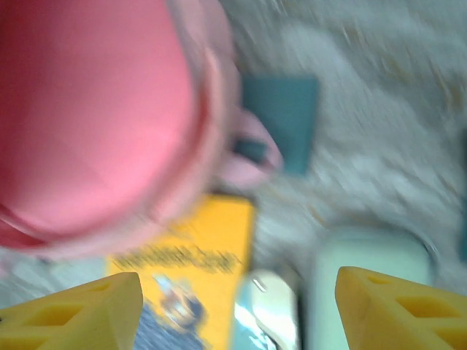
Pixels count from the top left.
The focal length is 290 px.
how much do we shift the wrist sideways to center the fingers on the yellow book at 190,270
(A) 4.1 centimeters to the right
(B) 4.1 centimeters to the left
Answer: (B)
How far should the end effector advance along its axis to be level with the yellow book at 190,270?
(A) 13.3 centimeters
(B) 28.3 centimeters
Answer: (A)
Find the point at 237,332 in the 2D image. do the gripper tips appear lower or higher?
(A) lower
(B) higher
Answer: (B)
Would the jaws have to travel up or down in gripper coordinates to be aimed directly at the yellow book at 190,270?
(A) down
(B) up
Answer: (A)
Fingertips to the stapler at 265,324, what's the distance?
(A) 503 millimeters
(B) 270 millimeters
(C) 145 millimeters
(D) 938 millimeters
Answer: (C)
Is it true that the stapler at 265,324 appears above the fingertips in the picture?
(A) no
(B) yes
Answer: (A)
